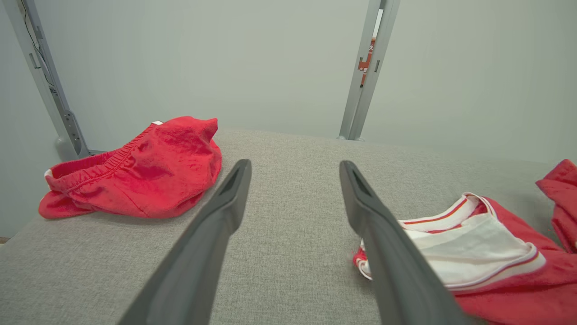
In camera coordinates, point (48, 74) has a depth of 66.5 cm.
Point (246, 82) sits 69.1 cm from the camera.
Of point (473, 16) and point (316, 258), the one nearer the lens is point (316, 258).
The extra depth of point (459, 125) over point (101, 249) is 53.3 cm.
